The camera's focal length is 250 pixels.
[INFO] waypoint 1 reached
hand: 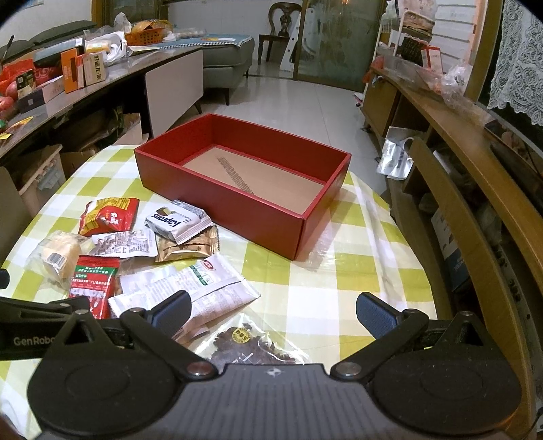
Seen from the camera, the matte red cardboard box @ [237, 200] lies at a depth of 274 mm.
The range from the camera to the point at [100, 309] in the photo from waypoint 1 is 192 mm.
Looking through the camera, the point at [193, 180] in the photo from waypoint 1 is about 294 mm away.
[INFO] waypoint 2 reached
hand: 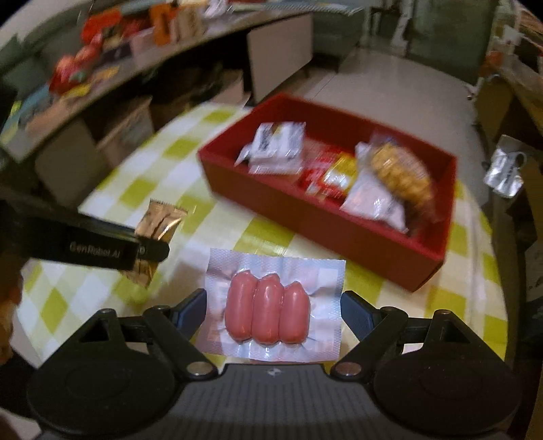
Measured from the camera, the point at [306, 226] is 257 mm away.
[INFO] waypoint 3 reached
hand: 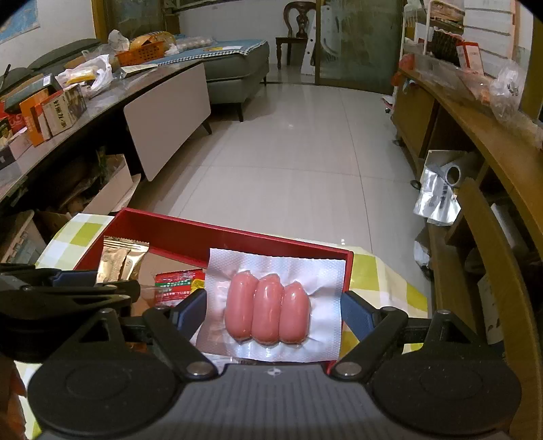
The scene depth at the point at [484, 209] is 313 mm.
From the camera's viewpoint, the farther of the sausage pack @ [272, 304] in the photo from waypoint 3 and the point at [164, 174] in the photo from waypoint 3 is the point at [164, 174] in the photo from waypoint 3.
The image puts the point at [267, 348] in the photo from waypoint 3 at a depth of 119 mm.
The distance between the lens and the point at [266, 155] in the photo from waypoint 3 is 998 mm.
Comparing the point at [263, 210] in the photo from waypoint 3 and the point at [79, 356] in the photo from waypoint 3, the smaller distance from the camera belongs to the point at [79, 356] in the photo from waypoint 3.
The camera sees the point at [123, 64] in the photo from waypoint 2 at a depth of 428 mm.
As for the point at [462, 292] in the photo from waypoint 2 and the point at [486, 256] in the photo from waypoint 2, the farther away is the point at [486, 256] in the photo from waypoint 2.
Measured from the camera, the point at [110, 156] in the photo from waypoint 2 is 421 mm away.
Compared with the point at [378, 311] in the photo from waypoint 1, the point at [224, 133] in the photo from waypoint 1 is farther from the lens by 348 mm.
